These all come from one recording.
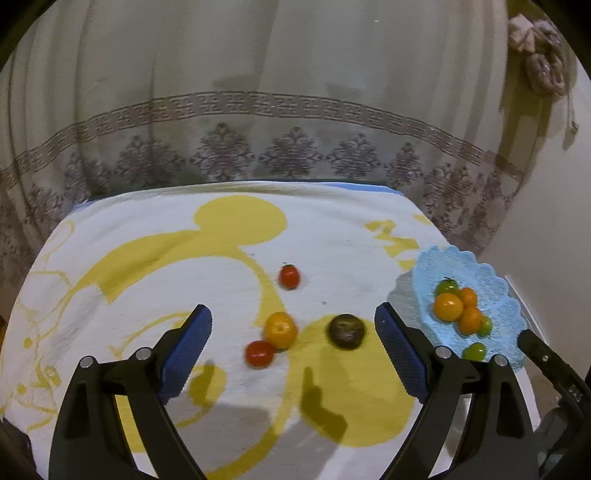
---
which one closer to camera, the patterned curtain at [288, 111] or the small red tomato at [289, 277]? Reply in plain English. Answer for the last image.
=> Between the patterned curtain at [288, 111] and the small red tomato at [289, 277], the one that comes first in depth is the small red tomato.
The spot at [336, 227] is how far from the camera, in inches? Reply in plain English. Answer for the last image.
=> The spot at [336, 227] sits 14.4 inches from the camera.
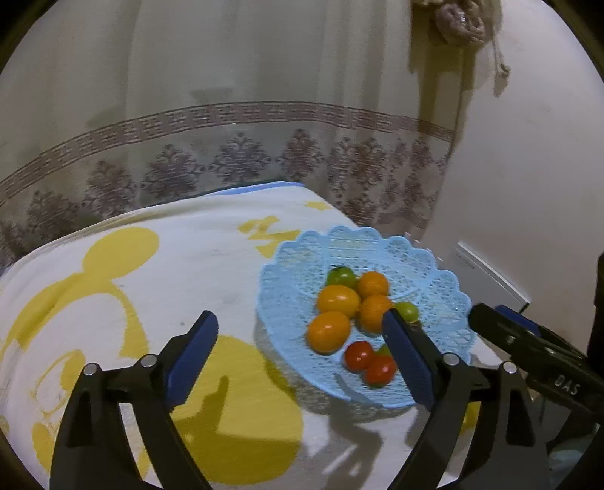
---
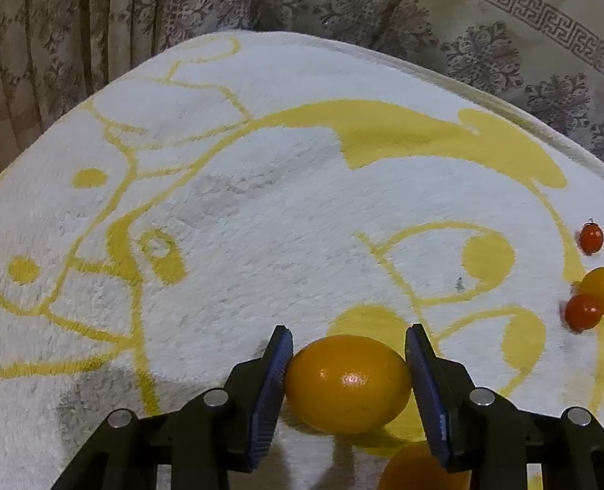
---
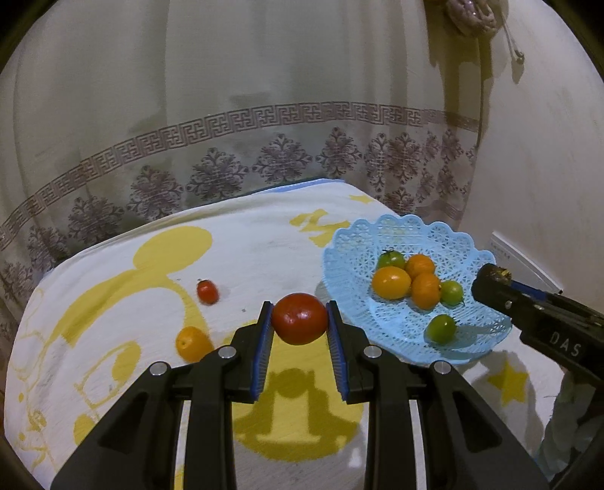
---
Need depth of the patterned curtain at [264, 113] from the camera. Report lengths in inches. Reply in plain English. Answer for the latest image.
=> The z-distance from the camera to the patterned curtain at [264, 113] is 17.3 inches.
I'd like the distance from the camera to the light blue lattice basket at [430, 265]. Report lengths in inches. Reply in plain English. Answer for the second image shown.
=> The camera's distance to the light blue lattice basket at [430, 265] comes out to 9.8 inches.
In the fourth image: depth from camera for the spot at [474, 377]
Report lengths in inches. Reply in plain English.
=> In camera coordinates, the spot at [474, 377] has a depth of 6.0 inches.
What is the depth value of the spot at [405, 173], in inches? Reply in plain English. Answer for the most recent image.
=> The range from the camera to the spot at [405, 173] is 22.7 inches.
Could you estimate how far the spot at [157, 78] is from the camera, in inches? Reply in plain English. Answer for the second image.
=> The spot at [157, 78] is at a depth of 11.0 inches.
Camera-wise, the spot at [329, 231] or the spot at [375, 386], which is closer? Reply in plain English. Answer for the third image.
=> Comparing the spot at [329, 231] with the spot at [375, 386], the nearer to the camera is the spot at [375, 386].
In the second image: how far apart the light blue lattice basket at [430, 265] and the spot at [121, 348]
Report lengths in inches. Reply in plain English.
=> The Euclidean distance from the light blue lattice basket at [430, 265] to the spot at [121, 348] measures 14.5 inches.
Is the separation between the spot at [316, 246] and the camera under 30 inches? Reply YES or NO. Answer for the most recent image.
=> YES
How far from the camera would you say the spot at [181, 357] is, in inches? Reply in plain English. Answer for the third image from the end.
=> The spot at [181, 357] sits 2.8 inches from the camera.
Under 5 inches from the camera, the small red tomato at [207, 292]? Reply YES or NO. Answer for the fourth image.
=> NO
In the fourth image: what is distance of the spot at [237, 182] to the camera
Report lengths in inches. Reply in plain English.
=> The camera sees the spot at [237, 182] at a depth of 20.2 inches.
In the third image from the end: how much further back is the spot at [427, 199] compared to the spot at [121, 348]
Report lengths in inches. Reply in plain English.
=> The range offset of the spot at [427, 199] beyond the spot at [121, 348] is 26.4 inches.
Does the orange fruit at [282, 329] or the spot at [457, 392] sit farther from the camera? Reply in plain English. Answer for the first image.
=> Of the pair the orange fruit at [282, 329] and the spot at [457, 392], the one farther out is the orange fruit at [282, 329].
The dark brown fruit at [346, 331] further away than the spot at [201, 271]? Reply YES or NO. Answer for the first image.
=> NO
